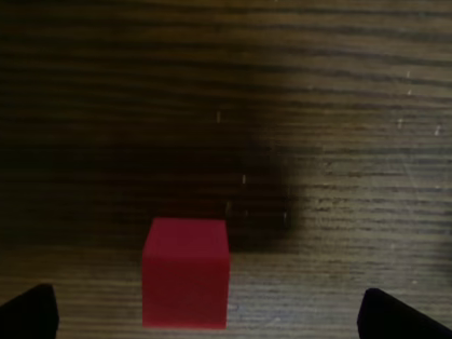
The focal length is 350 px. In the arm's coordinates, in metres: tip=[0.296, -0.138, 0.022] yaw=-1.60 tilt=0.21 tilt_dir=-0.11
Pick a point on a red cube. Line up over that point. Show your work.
Red cube: pixel (186, 258)
Going straight down, the gripper lands at: (205, 306)
Error right in the image ≈ -0.005 m
Error up in the image ≈ 0.013 m
Image right, in the arm's axes = (cos(yaw), sin(yaw)) = (cos(-1.60), sin(-1.60)) = (-0.029, -1.000)
Image up, in the arm's axes = (-sin(yaw), cos(yaw)) = (1.000, -0.029)
Move = error right × image right + error up × image up = -0.005 × (-0.029, -1.000) + 0.013 × (1.000, -0.029) = (0.013, 0.005) m
Target = tip + move = (0.296, -0.138) + (0.013, 0.005) = (0.309, -0.133) m
Length of the move = √(0.013² + 0.005²) = 0.014 m
Already lined up (within 0.02 m)? 0.014 < 0.02, so yes
